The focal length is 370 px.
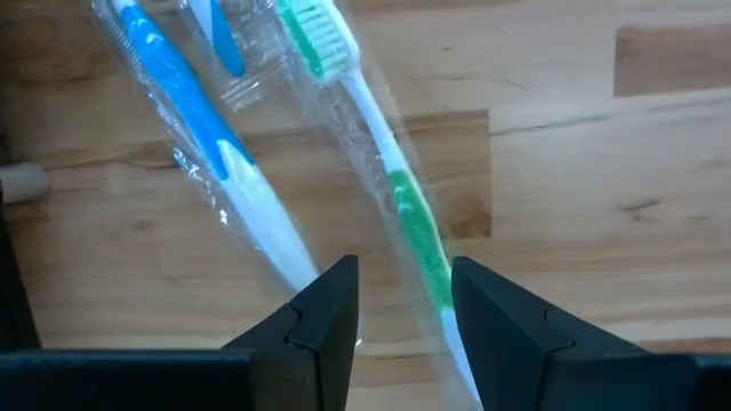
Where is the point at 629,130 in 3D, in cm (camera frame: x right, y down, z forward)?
(8.4, -2.5, 11.7)

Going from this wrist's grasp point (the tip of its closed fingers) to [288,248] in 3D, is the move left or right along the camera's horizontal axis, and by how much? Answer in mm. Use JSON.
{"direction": "left", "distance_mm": 37}

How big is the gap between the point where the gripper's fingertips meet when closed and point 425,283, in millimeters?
23

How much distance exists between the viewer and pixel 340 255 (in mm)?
128

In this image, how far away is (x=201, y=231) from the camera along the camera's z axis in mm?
127

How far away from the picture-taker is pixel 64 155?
0.122 metres

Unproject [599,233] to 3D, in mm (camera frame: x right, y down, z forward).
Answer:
(78, 8, 124)

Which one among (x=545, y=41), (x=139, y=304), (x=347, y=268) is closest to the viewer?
(x=347, y=268)

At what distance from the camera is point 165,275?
0.429ft

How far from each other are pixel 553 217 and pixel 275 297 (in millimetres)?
100

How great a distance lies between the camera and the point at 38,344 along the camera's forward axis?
0.137 metres

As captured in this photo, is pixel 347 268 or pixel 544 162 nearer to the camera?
pixel 347 268

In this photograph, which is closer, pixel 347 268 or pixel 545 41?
pixel 347 268

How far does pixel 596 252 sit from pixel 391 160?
0.256 feet

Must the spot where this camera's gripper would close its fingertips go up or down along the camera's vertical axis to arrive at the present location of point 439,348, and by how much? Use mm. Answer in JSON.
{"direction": "down", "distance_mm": 32}

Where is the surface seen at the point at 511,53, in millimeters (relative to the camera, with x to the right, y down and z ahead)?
(44, -48, 113)

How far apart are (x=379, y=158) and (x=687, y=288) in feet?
0.384

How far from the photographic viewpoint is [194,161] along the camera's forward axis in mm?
121

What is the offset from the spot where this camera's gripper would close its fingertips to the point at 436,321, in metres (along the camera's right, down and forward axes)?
(0.015, 0.021, 0.023)

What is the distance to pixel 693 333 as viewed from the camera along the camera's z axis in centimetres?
13.2

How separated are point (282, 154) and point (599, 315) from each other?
0.407 feet

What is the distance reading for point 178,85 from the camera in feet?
0.368

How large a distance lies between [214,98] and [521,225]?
0.109 meters

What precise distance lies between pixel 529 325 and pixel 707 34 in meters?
0.115

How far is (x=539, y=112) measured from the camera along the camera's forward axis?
0.117 metres

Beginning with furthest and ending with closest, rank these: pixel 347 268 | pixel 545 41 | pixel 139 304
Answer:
pixel 139 304, pixel 545 41, pixel 347 268
